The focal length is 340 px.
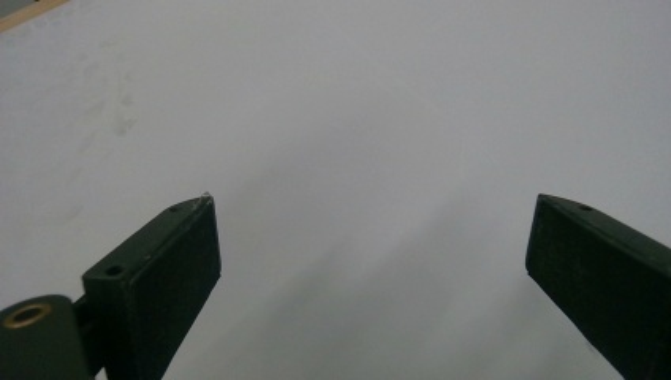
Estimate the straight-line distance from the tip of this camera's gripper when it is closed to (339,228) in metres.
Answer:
0.031

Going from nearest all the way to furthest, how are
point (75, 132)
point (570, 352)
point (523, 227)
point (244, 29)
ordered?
point (570, 352)
point (523, 227)
point (75, 132)
point (244, 29)

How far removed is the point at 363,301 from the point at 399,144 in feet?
0.240

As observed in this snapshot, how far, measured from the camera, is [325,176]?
15.7 centimetres

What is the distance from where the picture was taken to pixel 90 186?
176mm

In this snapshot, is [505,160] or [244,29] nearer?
[505,160]

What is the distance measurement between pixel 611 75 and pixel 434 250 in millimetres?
125

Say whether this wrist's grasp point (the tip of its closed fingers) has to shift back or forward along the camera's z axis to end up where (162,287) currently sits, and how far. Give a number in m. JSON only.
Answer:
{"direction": "back", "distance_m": 0.044}

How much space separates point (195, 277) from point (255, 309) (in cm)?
5.3

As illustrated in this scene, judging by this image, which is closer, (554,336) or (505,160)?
(554,336)

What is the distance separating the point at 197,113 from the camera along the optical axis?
0.191 metres

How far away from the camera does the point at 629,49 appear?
16.7 cm

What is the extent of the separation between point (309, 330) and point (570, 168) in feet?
0.402

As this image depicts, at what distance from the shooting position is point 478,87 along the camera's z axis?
170mm

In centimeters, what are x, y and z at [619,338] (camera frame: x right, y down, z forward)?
(5.0, 2.6, 6.0)

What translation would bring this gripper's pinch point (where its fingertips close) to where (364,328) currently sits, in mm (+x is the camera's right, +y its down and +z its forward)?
(1, 42, 8)

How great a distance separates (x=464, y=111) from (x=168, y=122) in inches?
6.20

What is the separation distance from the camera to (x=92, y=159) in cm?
18.5

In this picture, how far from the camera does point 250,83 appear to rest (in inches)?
7.76

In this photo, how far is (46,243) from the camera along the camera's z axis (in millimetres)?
161

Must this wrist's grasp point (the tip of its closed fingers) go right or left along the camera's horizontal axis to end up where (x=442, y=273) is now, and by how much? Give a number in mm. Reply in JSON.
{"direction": "right", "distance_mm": 30}

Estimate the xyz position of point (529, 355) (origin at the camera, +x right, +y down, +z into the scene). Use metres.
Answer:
(0.062, 0.053, 0.109)

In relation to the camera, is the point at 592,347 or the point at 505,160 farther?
the point at 505,160

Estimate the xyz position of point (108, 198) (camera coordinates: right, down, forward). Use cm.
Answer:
(-11.3, 0.4, 17.0)

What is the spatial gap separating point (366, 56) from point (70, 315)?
7.03 inches

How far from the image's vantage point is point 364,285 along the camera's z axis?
0.424 feet

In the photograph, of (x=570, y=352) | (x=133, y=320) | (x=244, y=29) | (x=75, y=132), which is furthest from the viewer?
(x=244, y=29)
